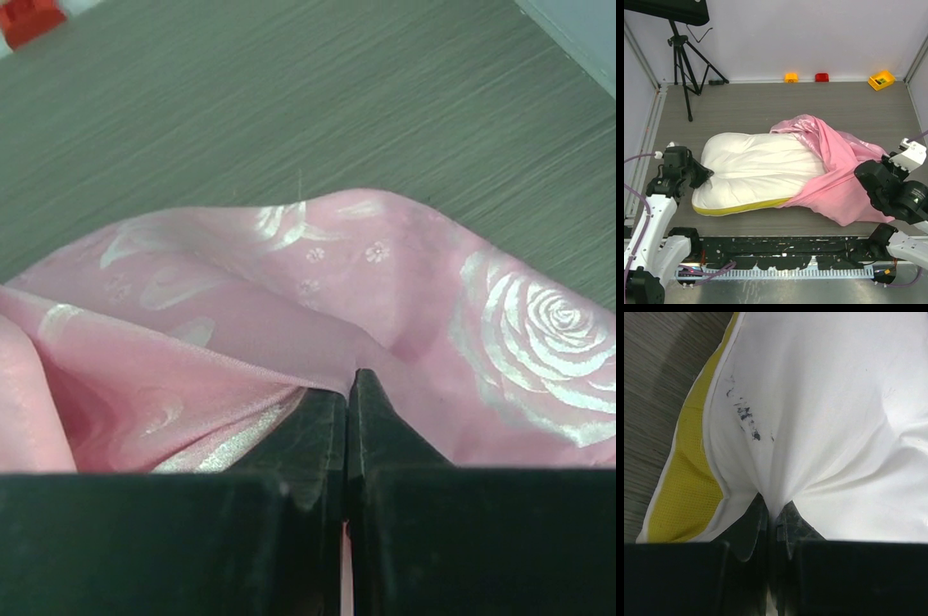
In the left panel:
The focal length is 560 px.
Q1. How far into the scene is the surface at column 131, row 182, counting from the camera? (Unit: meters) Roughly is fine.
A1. 0.48 meters

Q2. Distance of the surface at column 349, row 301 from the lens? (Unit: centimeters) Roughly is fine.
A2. 37 centimeters

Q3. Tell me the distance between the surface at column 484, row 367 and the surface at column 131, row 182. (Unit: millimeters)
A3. 328 millimeters

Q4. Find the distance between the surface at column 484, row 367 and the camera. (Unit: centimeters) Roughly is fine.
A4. 33 centimeters

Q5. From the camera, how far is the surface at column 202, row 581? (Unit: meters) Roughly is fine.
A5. 0.03 meters

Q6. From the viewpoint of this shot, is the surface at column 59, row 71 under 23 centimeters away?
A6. nope

